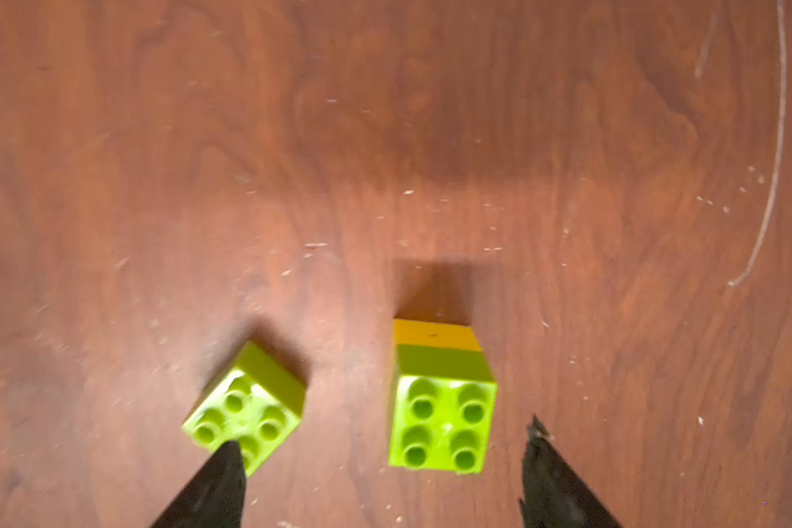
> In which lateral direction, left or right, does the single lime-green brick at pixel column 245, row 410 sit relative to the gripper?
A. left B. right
A
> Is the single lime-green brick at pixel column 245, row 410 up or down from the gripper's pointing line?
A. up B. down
B
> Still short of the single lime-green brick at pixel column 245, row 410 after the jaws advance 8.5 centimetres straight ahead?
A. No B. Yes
A
